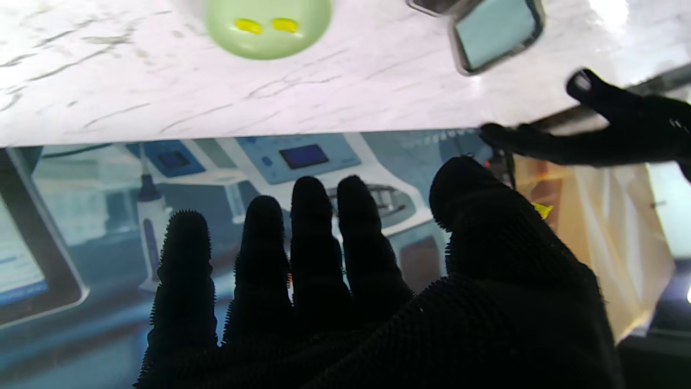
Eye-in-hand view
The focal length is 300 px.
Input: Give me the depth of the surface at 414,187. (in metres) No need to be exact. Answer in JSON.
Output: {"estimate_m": 0.98}
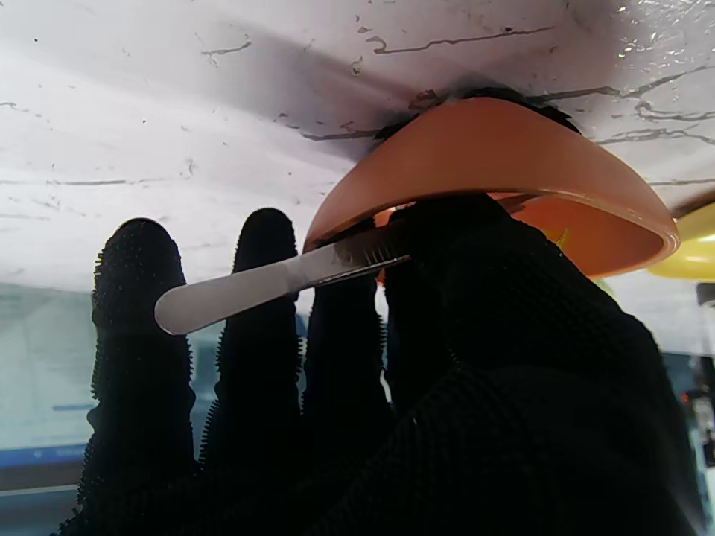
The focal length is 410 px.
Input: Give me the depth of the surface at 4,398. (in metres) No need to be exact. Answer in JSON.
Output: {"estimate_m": 0.51}
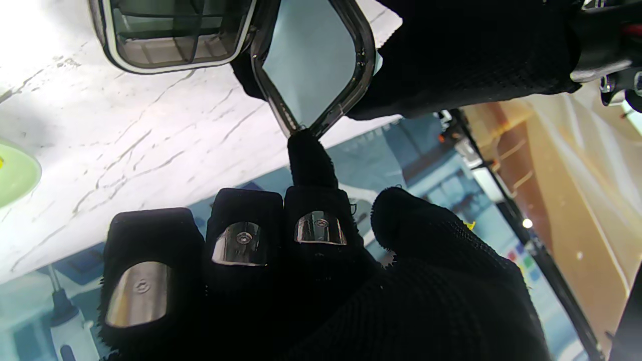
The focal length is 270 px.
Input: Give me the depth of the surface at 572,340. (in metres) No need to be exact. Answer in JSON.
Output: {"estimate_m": 0.94}
